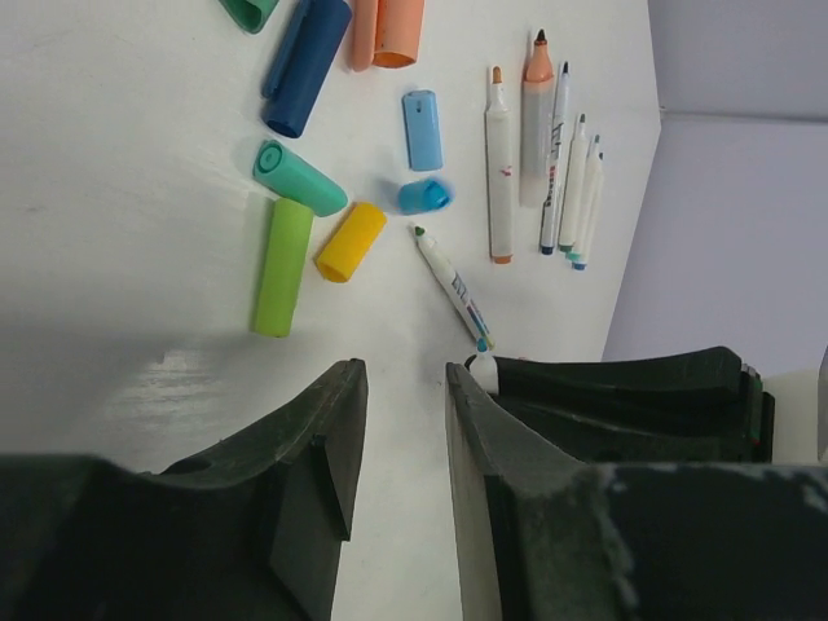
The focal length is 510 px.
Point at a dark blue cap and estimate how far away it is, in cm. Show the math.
Pixel: (308, 65)
Edges: (276, 52), (326, 73)
Span in the image = √((326 - 276)² + (73 - 52)²) = 54 px
True span ≈ 1.5 cm
Depth = focal length · true span / span in the image = 510 · 1.5 / 54 = 14.2 cm
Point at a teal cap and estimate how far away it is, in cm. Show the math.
Pixel: (300, 177)
Edges: (258, 154), (339, 212)
Span in the image = √((339 - 258)² + (212 - 154)²) = 100 px
True span ≈ 3.2 cm
Depth = focal length · true span / span in the image = 510 · 3.2 / 100 = 16.3 cm
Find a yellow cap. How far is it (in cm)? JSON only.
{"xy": [352, 241], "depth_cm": 17.8}
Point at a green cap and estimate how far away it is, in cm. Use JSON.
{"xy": [282, 265], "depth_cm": 15.4}
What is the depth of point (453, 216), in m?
0.26
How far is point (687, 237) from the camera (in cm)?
81.1
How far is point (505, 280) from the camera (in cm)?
34.2
